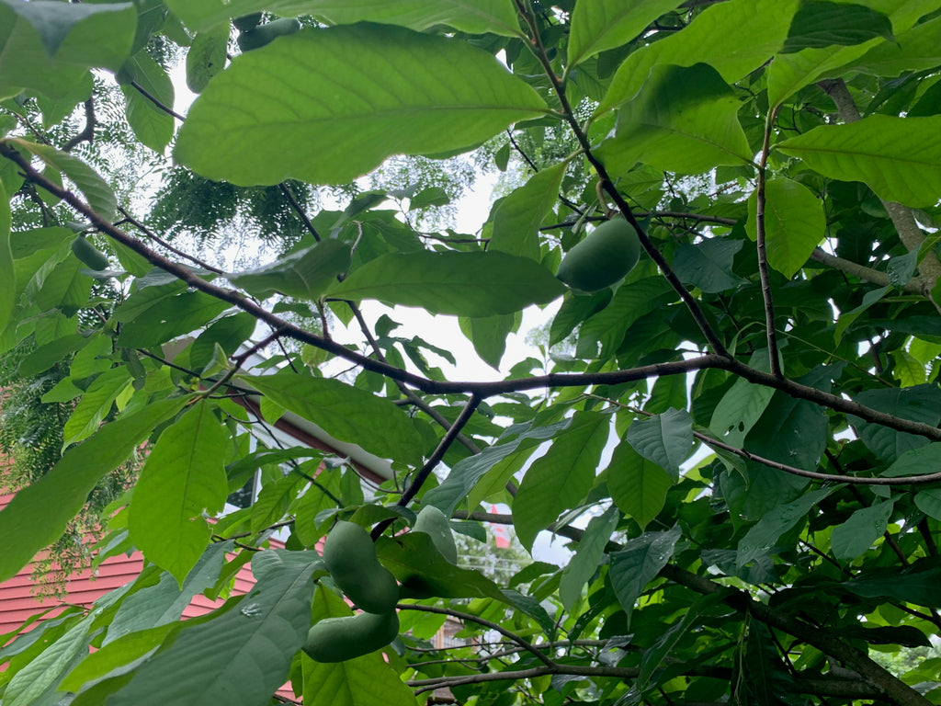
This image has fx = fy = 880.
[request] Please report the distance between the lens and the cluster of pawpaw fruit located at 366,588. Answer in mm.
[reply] Its depth is about 677 mm.
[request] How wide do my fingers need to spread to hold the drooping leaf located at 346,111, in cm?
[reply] It measures about 10.5 cm.
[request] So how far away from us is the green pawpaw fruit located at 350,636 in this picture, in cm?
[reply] Maybe 69.0 cm.
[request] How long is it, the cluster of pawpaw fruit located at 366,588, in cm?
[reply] About 14.7 cm, I think.
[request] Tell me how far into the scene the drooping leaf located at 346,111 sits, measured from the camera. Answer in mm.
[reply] 625 mm from the camera.
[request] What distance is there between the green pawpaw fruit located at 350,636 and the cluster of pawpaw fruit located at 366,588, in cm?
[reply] Estimated: 4.5 cm.
